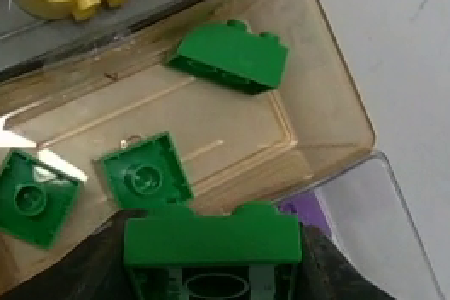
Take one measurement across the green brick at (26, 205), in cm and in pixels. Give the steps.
Real size ~ 3.0 cm
Opposite edges: (12, 234), (46, 166)
Size in pixels = sqrt((46 - 12)**2 + (234 - 166)**2) = 76 px
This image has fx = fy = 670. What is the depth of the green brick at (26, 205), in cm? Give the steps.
Distance from the camera = focal length * real size / size in pixels = 670 * 3.0 / 76 = 26.4 cm
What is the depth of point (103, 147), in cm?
29.8
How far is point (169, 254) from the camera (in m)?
0.123
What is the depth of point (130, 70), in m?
0.301
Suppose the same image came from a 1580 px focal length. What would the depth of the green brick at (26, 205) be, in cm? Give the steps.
Distance from the camera = focal length * real size / size in pixels = 1580 * 3.0 / 76 = 62.4 cm
